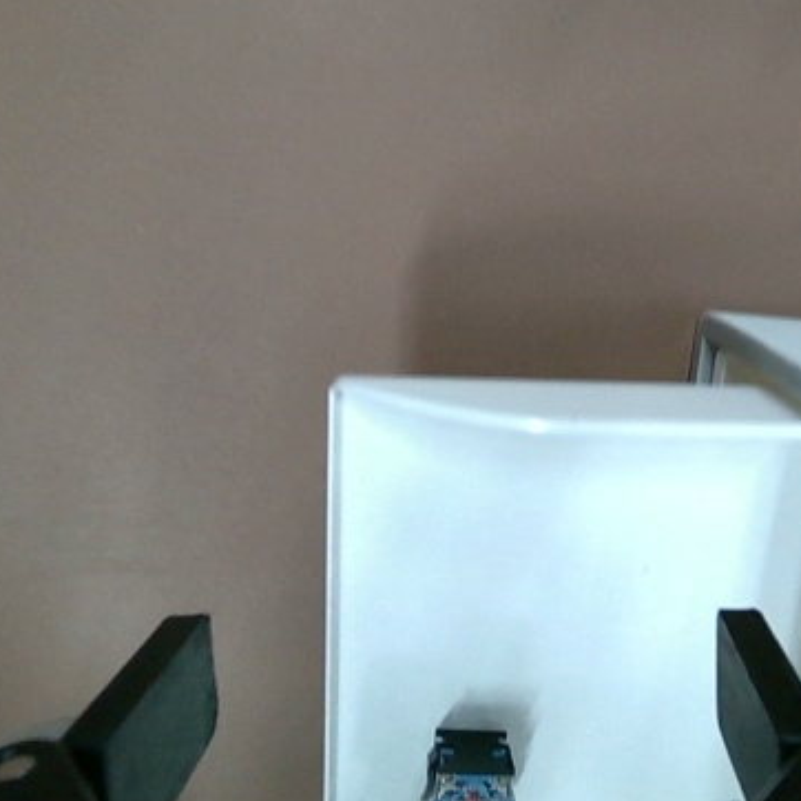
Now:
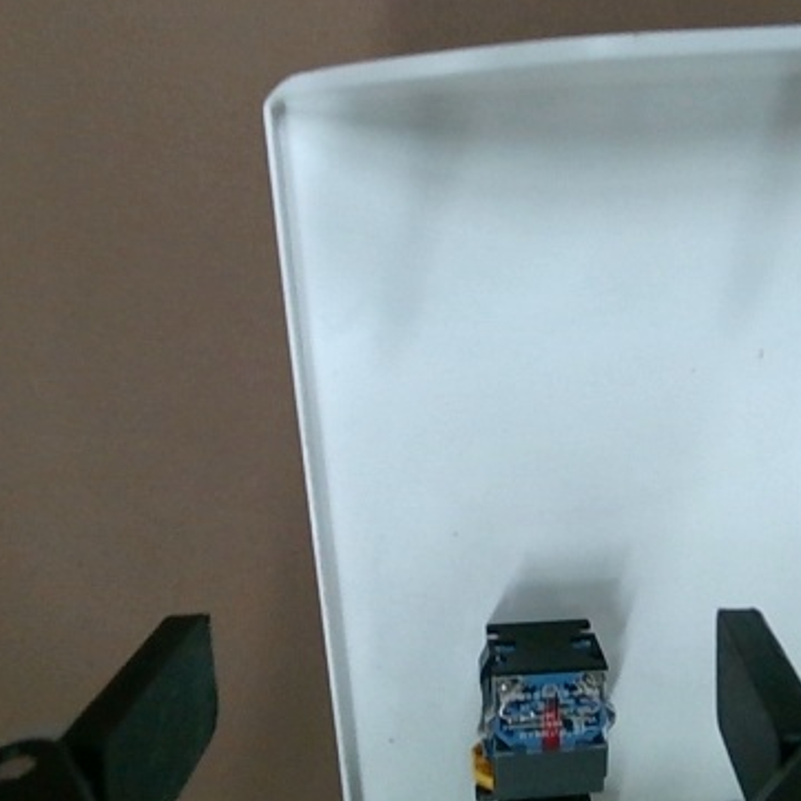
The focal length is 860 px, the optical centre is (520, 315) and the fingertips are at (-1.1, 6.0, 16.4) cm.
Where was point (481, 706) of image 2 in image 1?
[425, 786]
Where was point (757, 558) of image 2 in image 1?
[631, 701]
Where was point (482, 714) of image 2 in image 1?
[425, 791]
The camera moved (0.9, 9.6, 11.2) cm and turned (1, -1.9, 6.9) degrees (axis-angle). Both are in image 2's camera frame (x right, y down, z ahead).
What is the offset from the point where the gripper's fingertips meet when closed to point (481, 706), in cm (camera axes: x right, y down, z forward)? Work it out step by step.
Same point in image 1: (425, 786)
Lens distortion: small
With the camera's turn undone = (425, 786) rotated by (-1, 1.9, -6.9) degrees = (511, 811)
Shift in y = 811 - 706 = 105 px
Pixels from centre = 811 - 315 = 496 px
Depth = (focal length * move down - pixels from centre * move ahead) / shift = (860 * 9.6 - 496 * 11.2) / 105 = (8256 - 5555.2) / 105 = 2700.8 / 105 = 25.7 cm
Right of the camera = (x - centre x) * depth / focal length = (481 - 520) * 25.7 / 860 = -1.2 cm
Down from the camera = (y - centre y) * depth / focal length = (706 - 315) * 25.7 / 860 = 11.7 cm
From the fingertips = (right, down, depth) - fingertips = (-1.2, 11.7, 25.7) - (-1.1, 6.0, 16.4) = (-0.1, 5.7, 9.3) cm
Is that point where the fingertips would close? no
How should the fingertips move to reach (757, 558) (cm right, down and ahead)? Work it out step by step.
Same point in image 1: (631, 701)
Lens distortion: small
With the camera's turn undone = (631, 701) rotated by (-1, 1.9, -6.9) degrees = (708, 703)
Shift in y = 703 - 558 = 145 px
Pixels from centre = 703 - 315 = 388 px
Depth = (focal length * move down - pixels from centre * move ahead) / shift = (860 * 9.6 - 388 * 11.2) / 145 = (8256 - 4345.6) / 145 = 3910.4 / 145 = 27.0 cm
Right of the camera = (x - centre x) * depth / focal length = (757 - 520) * 27.0 / 860 = 7.4 cm
Down from the camera = (y - centre y) * depth / focal length = (558 - 315) * 27.0 / 860 = 7.6 cm
From the fingertips = (right, down, depth) - fingertips = (7.4, 7.6, 27.0) - (-1.1, 6.0, 16.4) = (8.5, 1.6, 10.6) cm
Is that point where the fingertips would close? no
